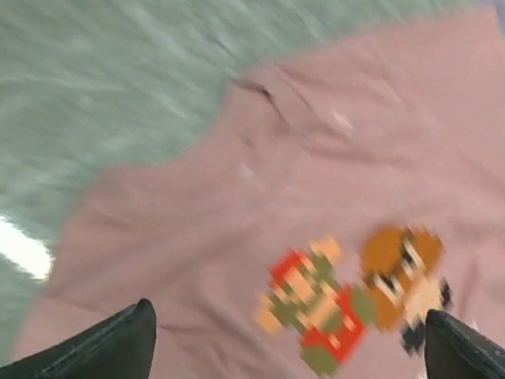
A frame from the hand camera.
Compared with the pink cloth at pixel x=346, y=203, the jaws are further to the left in the image.
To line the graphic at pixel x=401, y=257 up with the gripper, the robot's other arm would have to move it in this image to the left.
